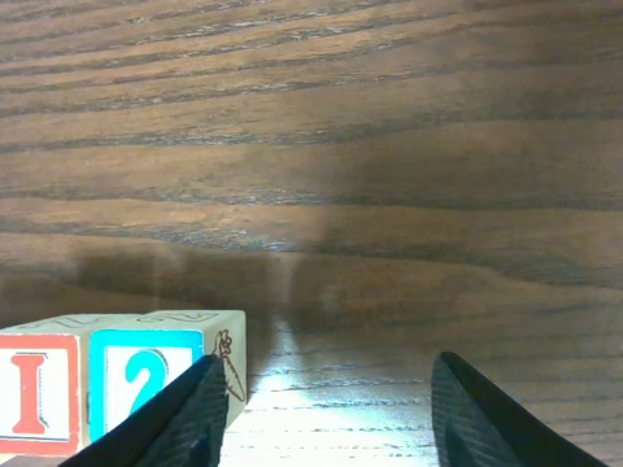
Estimate depth: the spot at pixel (317,410). -> 12.2cm
Quick one: depth of the spot at pixel (255,379)? -> 12.5cm
Which has the larger distance to the camera, the spot at pixel (544,123) or the spot at pixel (44,208)? -> the spot at pixel (44,208)
The spot at pixel (255,379) and the spot at pixel (109,258): distance? -> 6.0cm
which one is more distant the spot at pixel (4,310) or the spot at pixel (496,62) -> the spot at pixel (4,310)
